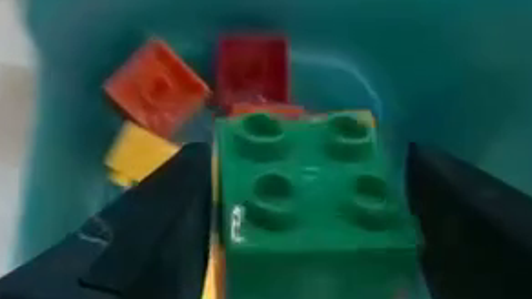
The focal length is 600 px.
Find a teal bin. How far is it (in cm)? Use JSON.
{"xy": [445, 41], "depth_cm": 24.1}
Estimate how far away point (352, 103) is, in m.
0.29
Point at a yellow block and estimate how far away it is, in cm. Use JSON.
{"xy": [143, 150], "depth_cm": 23.7}
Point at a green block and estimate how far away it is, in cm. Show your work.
Position in the image: (319, 230)
Endpoints: (220, 216), (406, 208)
Size in pixels = √((406 − 220)² + (216 − 208)²) = 186 px
Real size ≈ 3.0 cm
Distance from the camera = focal length × real size ÷ size in pixels = 600 × 3.0 ÷ 186 = 9.7 cm
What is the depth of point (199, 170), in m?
0.09
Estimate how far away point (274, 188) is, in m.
0.10
